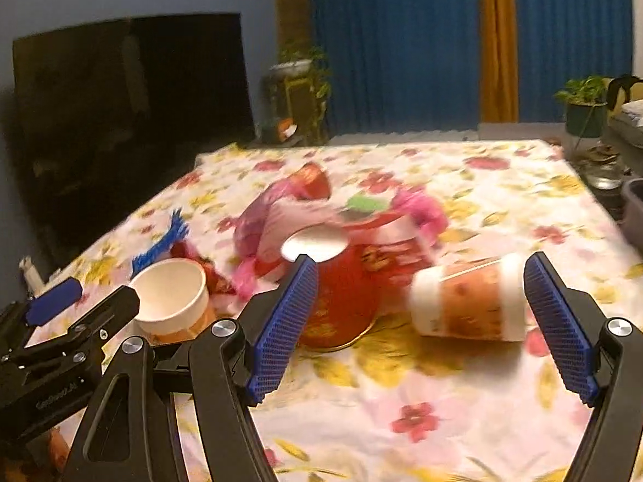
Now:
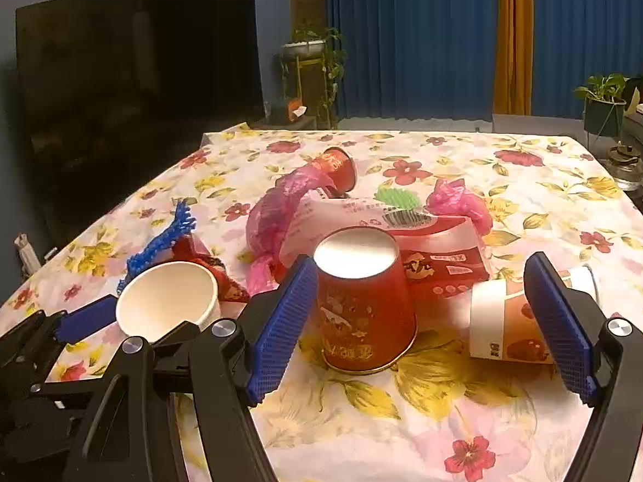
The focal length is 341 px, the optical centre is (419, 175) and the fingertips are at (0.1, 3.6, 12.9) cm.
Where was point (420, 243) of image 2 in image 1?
[370, 236]
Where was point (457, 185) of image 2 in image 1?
[416, 189]
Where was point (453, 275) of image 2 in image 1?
[404, 264]
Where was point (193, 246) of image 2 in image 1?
[187, 249]
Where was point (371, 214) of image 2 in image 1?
[328, 213]
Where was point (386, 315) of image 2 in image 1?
[344, 298]
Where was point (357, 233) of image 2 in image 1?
[316, 229]
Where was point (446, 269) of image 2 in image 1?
[397, 260]
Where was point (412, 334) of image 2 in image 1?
[372, 316]
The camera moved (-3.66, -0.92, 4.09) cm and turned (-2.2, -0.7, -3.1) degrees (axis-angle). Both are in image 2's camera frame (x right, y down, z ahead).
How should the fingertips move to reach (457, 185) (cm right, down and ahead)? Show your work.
Same point in image 1: (416, 189)
Lens distortion: small
Without the rotation = (416, 189) rotated by (2.2, 0.7, 3.1) degrees = (420, 176)
Disparity in x = 420 − 457 = -37 px
Pixels from centre = 420 − 419 = 1 px
Depth = (focal length × move right − pixels from centre × move ahead) / disparity = (341 × (-3.66) − 1 × 4.09) / (-37) = (-1248.06 − 4.09) / (-37) = -1252.15 / (-37) = 33.8 cm
Right of the camera = (x − centre x) × depth / focal length = (457 − 419) × 33.8 / 341 = 3.8 cm
Down from the camera = (y − centre y) × depth / focal length = (185 − 175) × 33.8 / 341 = 1.0 cm
Offset = (right, down, depth) − fingertips = (3.8, 1.0, 33.8) − (0.1, 3.6, 12.9) = (3.7, -2.6, 20.9) cm
If I closed now, would that point be between the fingertips? no
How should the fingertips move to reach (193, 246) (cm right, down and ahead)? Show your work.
Same point in image 1: (187, 249)
Lens distortion: noticeable, but triangulation still works here
Without the rotation = (187, 249) rotated by (2.2, 0.7, 3.1) degrees = (191, 223)
Disparity in y = 223 − 246 = -23 px
Pixels from centre = 223 − 175 = 48 px
Depth = (focal length × move down − pixels from centre × move ahead) / disparity = (341 × (-0.92) − 48 × 4.09) / (-23) = (-313.72 − 196.32) / (-23) = -510.04 / (-23) = 22.2 cm
Right of the camera ≈ -17.9 cm
Down from the camera ≈ 5.6 cm
Offset = (right, down, depth) − fingertips = (-17.9, 5.6, 22.2) − (0.1, 3.6, 12.9) = (-18.0, 2.0, 9.3) cm
If I closed now, would that point be between the fingertips? no
